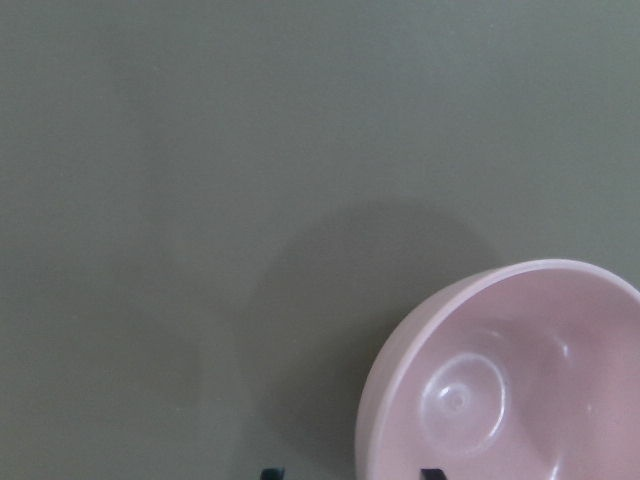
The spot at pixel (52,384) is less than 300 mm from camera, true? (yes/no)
yes

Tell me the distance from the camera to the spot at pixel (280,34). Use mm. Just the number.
185

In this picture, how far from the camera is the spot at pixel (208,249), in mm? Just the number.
179

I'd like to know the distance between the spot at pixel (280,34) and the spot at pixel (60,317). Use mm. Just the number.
135

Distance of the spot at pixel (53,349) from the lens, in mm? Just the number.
164

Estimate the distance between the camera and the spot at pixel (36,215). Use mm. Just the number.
162

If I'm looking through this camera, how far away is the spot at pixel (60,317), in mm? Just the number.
165

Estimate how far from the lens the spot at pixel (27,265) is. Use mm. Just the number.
162

